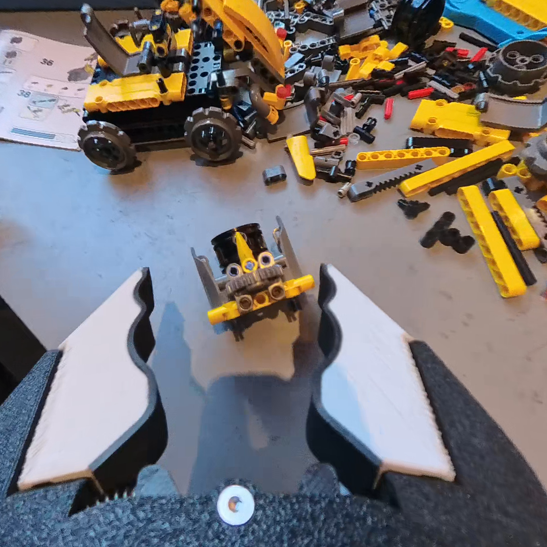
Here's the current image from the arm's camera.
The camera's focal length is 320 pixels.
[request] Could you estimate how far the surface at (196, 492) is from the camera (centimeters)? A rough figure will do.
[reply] About 15 cm.
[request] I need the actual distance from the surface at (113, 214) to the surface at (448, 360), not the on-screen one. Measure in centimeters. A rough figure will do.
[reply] About 23 cm.
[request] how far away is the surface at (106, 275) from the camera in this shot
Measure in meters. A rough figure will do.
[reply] About 0.21 m.
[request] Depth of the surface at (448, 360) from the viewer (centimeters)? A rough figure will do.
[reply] About 17 cm.
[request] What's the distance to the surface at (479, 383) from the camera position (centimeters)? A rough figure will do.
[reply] About 17 cm.
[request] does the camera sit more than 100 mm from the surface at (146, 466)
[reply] No.
